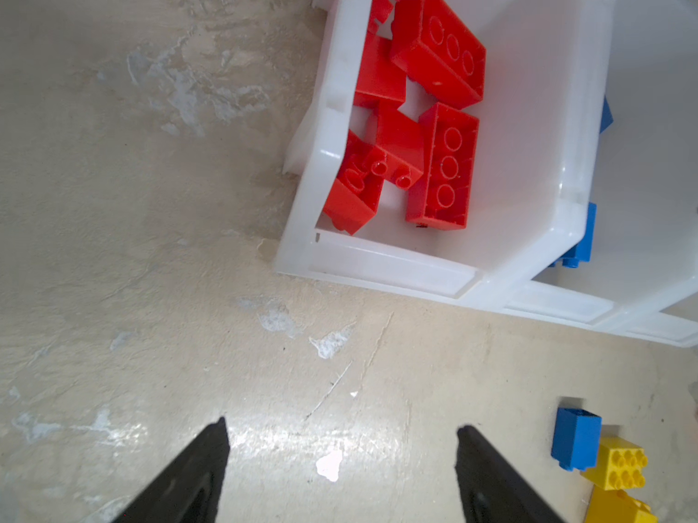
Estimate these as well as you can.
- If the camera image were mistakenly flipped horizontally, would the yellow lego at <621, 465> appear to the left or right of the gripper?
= left
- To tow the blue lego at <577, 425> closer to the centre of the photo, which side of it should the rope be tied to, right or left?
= left
